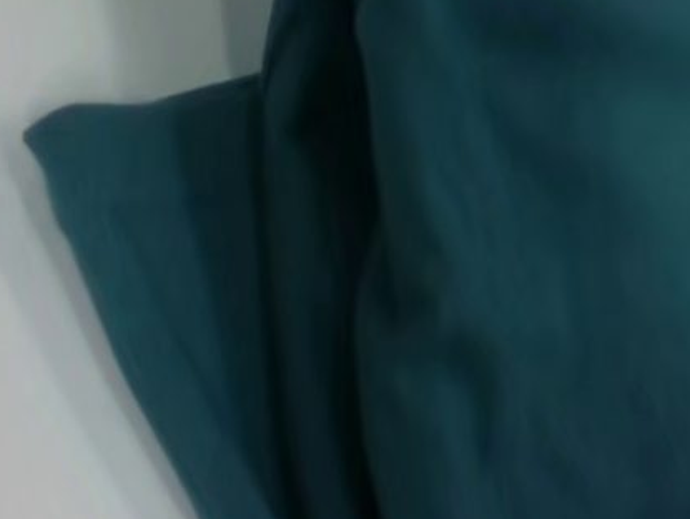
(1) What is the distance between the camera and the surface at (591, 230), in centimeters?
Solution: 23.2 centimeters
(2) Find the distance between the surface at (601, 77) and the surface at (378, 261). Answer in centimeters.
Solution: 7.5 centimeters
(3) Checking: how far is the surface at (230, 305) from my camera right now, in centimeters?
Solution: 20.3 centimeters
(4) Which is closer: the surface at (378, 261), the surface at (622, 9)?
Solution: the surface at (378, 261)
